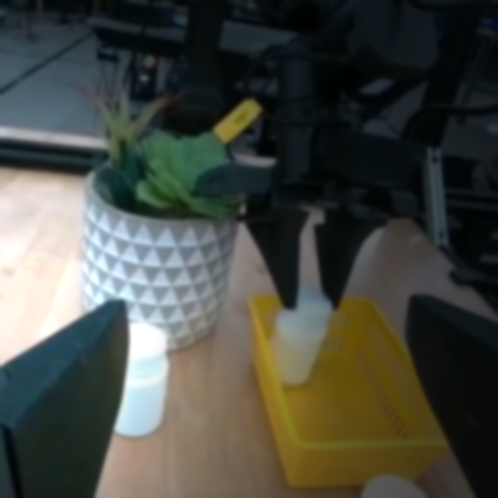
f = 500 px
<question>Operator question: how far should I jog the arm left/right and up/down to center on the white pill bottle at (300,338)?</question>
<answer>Right: 5 centimetres, then down: 16 centimetres.</answer>
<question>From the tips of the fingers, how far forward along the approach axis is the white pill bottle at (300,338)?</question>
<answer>24 centimetres.</answer>
